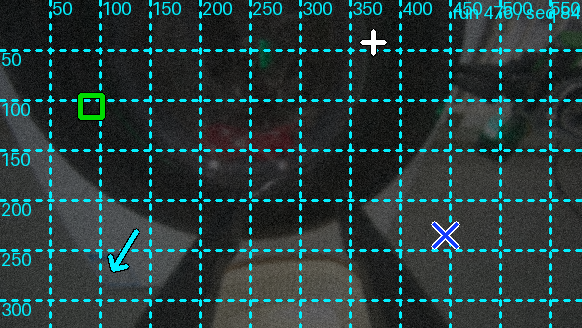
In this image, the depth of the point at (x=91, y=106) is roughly 10.0 inches.
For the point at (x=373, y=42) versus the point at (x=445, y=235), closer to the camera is the point at (x=373, y=42).
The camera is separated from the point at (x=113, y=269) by 16.9 inches.
